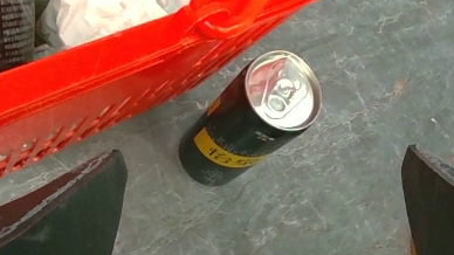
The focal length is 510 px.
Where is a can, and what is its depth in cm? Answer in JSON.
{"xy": [263, 110], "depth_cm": 30.7}
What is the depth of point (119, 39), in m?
0.182
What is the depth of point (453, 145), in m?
0.588
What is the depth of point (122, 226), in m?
0.384
